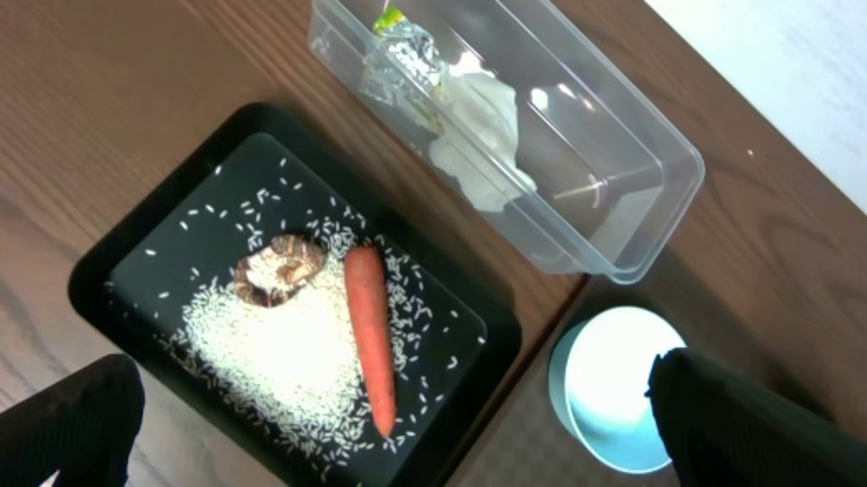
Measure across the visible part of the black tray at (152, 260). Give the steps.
True size ≈ 19.6 cm
Opposite edges: (214, 423), (398, 217)
Apparent size = sqrt((398 - 214)^2 + (423 - 217)^2) = 276 px
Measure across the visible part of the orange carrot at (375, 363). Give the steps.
True size ≈ 13.3 cm
Opposite edges: (361, 249), (384, 435)
Apparent size = sqrt((384 - 361)^2 + (435 - 249)^2) = 187 px
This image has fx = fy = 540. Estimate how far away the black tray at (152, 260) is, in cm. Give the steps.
Depth = focal length * true size / apparent size = 540 * 19.6 / 276 = 38.3 cm
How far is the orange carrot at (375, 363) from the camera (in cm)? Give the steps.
Depth = focal length * true size / apparent size = 540 * 13.3 / 187 = 38.4 cm
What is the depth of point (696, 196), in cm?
52.9
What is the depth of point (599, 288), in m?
0.47
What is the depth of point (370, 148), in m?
0.45
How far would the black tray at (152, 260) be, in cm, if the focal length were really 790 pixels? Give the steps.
Depth = focal length * true size / apparent size = 790 * 19.6 / 276 = 56.1 cm
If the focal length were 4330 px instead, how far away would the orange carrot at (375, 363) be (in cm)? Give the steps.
Depth = focal length * true size / apparent size = 4330 * 13.3 / 187 = 308.0 cm
